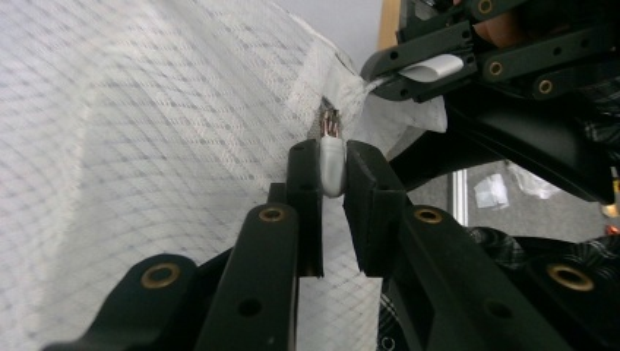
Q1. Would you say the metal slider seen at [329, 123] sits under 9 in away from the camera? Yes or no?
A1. Yes

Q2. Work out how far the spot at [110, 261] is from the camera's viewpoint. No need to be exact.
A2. 12 cm

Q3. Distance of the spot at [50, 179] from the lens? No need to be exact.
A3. 12 cm

